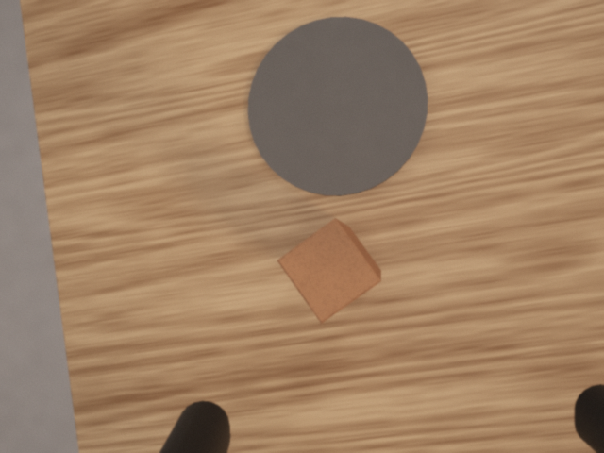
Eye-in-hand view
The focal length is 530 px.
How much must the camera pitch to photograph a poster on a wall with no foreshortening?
81 degrees
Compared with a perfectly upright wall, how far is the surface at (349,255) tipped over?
90 degrees
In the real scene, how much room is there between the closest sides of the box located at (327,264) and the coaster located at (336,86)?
1.8 cm
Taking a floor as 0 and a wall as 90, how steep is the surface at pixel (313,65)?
0 degrees
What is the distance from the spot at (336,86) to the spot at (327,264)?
13.3 cm
